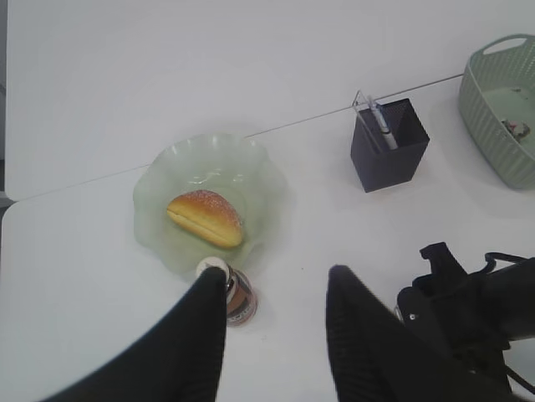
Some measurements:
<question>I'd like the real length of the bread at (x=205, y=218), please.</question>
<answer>4.2 inches.</answer>
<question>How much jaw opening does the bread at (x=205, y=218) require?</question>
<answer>2.5 inches.</answer>
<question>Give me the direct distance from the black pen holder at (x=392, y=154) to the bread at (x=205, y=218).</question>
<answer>10.1 inches.</answer>
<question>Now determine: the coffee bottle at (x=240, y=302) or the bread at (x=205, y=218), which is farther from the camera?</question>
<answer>The bread.</answer>
